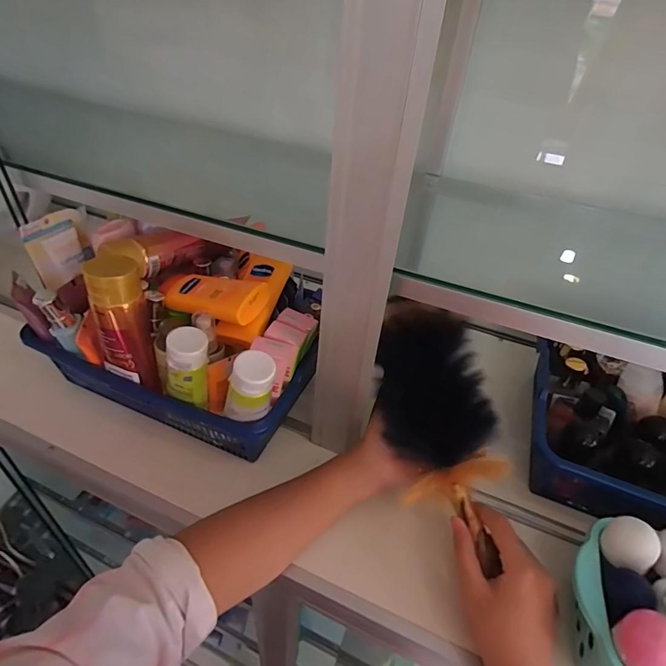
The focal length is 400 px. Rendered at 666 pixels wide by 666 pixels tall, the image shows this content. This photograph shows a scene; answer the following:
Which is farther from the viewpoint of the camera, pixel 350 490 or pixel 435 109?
pixel 435 109

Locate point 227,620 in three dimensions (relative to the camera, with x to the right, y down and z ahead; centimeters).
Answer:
(-28.2, 76.6, 107.8)

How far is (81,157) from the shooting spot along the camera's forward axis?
102.3 centimetres

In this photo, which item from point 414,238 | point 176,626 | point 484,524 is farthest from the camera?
point 414,238

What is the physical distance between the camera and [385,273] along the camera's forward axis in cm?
32.7

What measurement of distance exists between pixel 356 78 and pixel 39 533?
1566mm

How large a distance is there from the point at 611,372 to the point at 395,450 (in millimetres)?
308

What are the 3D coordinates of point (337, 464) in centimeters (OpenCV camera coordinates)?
(0.5, 13.8, 42.5)

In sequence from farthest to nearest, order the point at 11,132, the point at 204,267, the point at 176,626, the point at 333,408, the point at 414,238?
the point at 11,132 → the point at 414,238 → the point at 204,267 → the point at 333,408 → the point at 176,626

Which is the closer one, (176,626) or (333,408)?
(176,626)

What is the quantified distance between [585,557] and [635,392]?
22.7cm

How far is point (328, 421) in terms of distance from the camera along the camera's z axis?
1.573 feet

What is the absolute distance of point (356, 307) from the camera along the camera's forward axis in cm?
35.8

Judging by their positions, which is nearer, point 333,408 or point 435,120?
point 333,408

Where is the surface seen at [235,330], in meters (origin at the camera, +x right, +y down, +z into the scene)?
(-0.107, -0.002, 0.441)

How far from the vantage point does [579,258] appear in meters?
0.641

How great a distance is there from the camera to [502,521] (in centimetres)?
37.5

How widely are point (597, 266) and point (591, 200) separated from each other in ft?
0.327

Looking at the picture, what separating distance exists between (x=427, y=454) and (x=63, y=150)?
43.42 inches

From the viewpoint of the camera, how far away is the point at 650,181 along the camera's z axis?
569 mm

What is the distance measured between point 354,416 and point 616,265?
0.481 metres

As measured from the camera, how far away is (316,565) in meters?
0.394

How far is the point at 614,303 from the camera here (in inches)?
24.55
